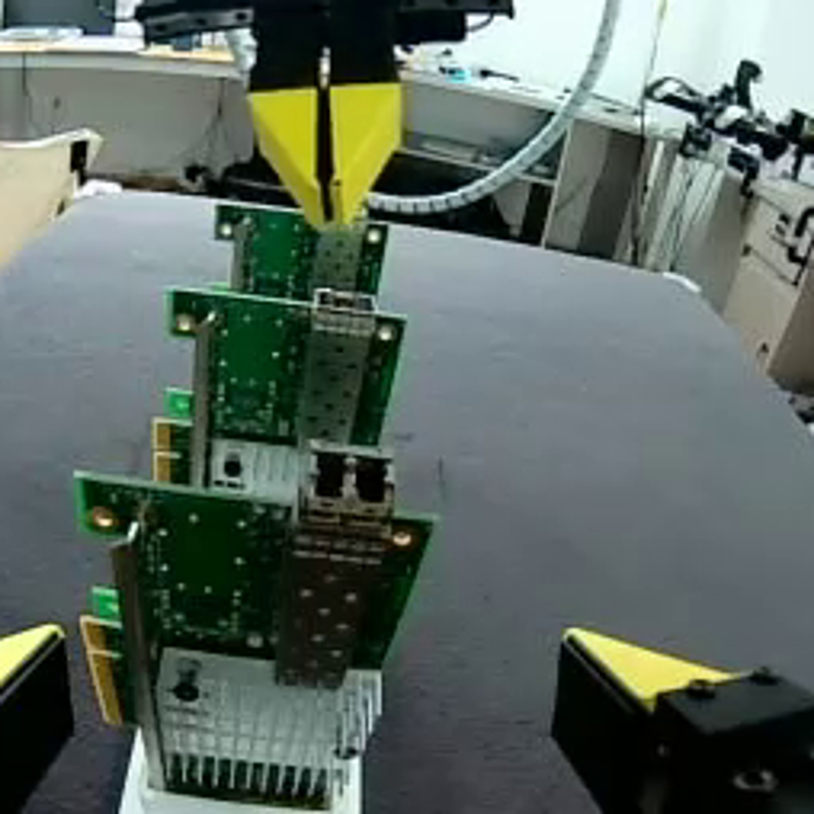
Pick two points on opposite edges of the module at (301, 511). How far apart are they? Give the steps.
Actual size ≈ 6.5 cm
Opposite edges: (78, 478), (429, 531)
Size in the image = √((429 − 78)² + (531 − 478)²) = 355 px
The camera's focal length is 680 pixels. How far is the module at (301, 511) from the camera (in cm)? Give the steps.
Depth = focal length × actual size / size in the image = 680 × 6.5 / 355 = 12.5 cm
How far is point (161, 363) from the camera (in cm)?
42.6
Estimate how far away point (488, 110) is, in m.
2.615
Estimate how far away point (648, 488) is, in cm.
37.6
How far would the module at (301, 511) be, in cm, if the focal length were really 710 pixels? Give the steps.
Depth = focal length × actual size / size in the image = 710 × 6.5 / 355 = 13.0 cm
